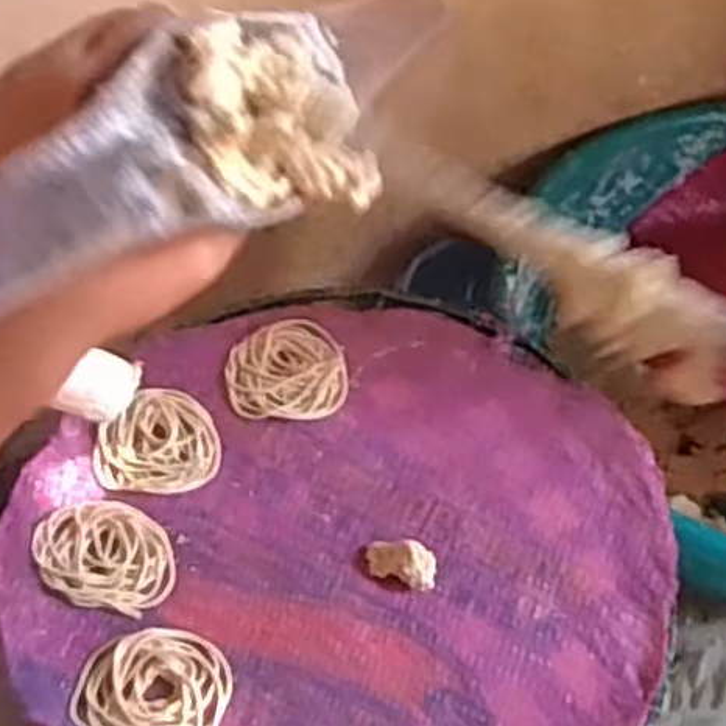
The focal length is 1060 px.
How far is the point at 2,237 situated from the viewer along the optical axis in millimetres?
258

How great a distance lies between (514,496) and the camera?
612 mm

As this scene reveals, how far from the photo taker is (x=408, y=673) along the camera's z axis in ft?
1.777

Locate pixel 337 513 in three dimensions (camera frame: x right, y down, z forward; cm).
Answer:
(-1.5, 8.6, 60.0)

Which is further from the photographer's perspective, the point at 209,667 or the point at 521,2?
the point at 521,2

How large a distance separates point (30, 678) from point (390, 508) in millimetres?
214

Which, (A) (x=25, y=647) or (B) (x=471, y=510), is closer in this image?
(A) (x=25, y=647)

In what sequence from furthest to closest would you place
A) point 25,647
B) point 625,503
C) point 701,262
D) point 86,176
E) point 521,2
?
point 701,262 > point 521,2 > point 625,503 > point 25,647 > point 86,176

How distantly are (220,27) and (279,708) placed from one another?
0.339m

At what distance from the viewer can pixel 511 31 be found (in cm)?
80.4

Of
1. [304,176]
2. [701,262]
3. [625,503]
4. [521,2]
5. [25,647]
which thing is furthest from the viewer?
[701,262]

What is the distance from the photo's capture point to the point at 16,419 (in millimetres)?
354

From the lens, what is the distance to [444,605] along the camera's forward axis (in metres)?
0.567

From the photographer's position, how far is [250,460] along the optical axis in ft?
2.032

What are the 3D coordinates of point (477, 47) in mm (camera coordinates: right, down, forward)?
(83, -229, 798)

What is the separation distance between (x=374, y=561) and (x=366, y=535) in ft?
0.063

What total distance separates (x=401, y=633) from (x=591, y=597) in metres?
0.106

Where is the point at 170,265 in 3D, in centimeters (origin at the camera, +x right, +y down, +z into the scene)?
(-6.3, -3.2, 35.2)

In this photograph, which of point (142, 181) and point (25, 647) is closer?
point (142, 181)

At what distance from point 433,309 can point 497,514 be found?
149 millimetres

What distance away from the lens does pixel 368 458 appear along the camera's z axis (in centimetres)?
62.2

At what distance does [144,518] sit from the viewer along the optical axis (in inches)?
23.03

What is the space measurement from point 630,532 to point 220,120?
0.377m
